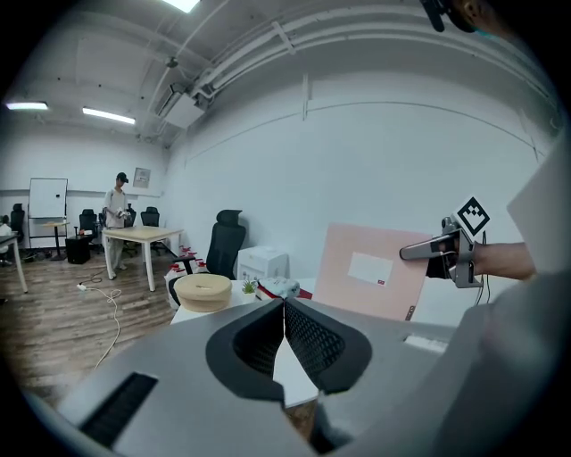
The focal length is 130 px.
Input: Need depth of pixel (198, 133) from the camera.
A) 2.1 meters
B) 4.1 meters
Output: A) 2.1 meters
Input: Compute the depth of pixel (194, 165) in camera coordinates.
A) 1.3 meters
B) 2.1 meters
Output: B) 2.1 meters
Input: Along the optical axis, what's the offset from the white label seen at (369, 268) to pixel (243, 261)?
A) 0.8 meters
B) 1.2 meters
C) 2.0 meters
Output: A) 0.8 meters
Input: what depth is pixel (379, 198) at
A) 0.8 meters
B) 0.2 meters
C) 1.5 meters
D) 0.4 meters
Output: A) 0.8 meters
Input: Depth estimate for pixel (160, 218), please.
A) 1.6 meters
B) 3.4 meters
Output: B) 3.4 meters
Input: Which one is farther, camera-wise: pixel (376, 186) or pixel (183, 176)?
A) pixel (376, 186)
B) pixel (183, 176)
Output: B) pixel (183, 176)
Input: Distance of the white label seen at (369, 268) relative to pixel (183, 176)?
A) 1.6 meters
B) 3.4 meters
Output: B) 3.4 meters
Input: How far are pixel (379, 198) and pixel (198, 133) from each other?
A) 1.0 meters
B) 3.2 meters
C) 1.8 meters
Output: B) 3.2 meters
